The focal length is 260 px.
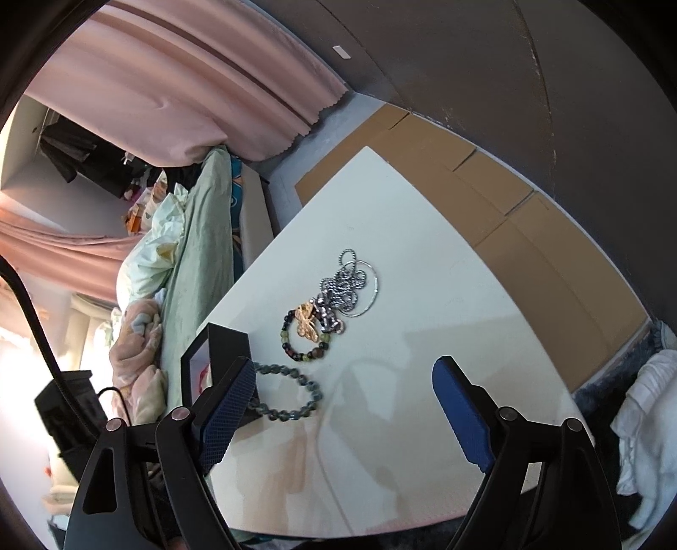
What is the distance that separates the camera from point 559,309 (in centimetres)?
41.8

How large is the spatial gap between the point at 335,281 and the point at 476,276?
0.13 metres

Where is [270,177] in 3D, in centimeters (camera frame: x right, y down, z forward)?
(-47.9, -75.7, 157.4)

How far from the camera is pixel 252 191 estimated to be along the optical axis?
1178 mm

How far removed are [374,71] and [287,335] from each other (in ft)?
3.63

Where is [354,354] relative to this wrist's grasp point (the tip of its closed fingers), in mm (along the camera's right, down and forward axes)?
(9, 15, 80)

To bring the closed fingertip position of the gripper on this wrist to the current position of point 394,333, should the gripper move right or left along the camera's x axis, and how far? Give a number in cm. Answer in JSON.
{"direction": "right", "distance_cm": 3.8}

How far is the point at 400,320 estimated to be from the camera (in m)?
0.19

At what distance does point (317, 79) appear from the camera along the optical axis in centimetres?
112.0

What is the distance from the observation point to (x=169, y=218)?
96.9cm

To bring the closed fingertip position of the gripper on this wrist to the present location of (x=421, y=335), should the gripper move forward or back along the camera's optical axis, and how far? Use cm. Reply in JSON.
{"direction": "forward", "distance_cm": 4.6}

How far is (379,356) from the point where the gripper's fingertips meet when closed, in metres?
0.07

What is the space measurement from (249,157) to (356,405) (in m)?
1.64

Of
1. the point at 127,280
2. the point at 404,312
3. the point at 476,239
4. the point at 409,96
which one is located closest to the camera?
the point at 404,312

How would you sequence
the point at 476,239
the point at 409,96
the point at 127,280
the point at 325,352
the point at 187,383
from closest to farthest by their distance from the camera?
the point at 325,352 < the point at 187,383 < the point at 476,239 < the point at 409,96 < the point at 127,280

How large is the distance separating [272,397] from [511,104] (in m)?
0.68

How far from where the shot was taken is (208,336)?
27.1cm

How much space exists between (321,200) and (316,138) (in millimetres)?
1331

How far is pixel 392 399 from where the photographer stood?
173 millimetres

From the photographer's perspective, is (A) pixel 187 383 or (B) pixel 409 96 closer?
(A) pixel 187 383

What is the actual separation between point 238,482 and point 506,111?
82.6 cm

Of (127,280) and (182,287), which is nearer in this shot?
(182,287)

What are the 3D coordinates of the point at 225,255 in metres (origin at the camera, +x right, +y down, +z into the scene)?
(-0.338, -0.103, 0.699)

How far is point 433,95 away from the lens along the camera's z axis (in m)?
0.63

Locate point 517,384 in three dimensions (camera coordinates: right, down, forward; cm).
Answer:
(10.3, 5.4, 12.0)

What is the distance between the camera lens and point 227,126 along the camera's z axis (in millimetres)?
1179
